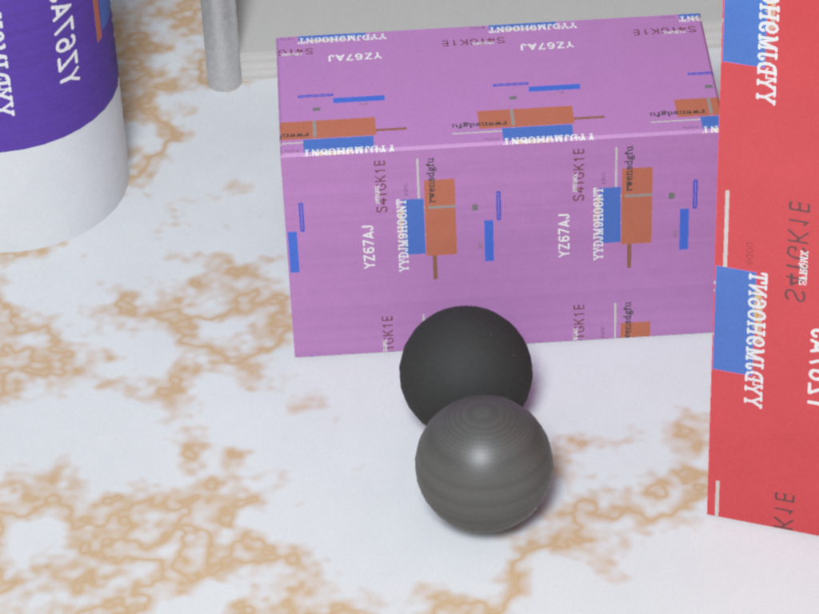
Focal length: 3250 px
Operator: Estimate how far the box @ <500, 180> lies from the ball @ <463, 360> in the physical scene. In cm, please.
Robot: It's about 5.8 cm.
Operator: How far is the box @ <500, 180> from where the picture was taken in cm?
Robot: 97.0 cm.
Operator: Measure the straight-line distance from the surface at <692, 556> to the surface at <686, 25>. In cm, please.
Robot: Looks like 17.5 cm.
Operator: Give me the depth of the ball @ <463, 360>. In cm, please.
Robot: About 95.0 cm.
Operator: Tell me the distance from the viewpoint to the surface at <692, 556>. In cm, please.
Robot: The camera is 93.3 cm from the surface at <692, 556>.
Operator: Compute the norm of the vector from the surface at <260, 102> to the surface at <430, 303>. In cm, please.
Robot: Somewhere around 15.0 cm.
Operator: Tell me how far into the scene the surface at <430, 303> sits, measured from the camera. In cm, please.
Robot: About 99.7 cm.
